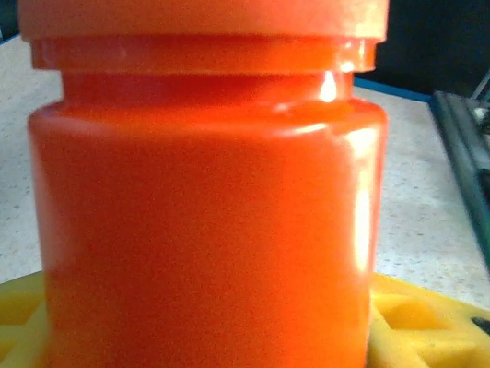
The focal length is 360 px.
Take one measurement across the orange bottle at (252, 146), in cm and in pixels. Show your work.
Real span ~ 5.0 cm
Edge pixels: (31, 146), (382, 146)
Span in the image = 382 - 31 = 351 px
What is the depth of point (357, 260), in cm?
5.1
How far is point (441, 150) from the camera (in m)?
0.492
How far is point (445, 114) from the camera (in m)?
0.563
